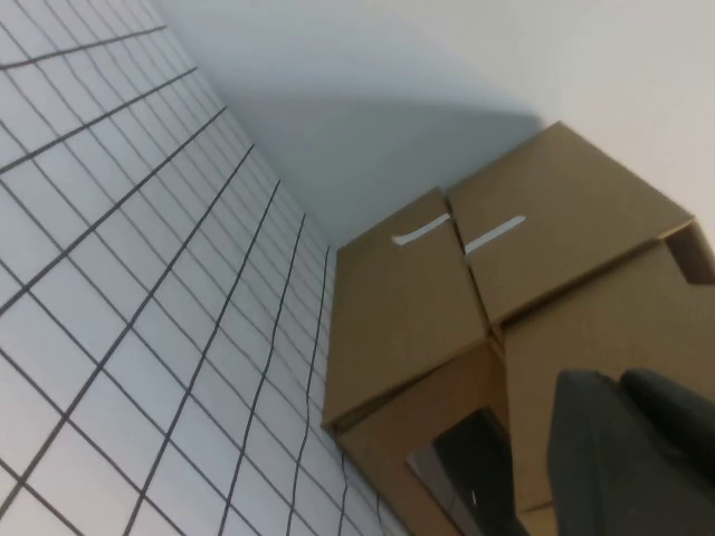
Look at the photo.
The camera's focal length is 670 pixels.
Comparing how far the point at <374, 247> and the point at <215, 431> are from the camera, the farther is the point at <374, 247>.
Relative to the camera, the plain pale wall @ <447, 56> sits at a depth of 0.68 meters.
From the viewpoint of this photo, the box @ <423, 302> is 0.54 meters away.
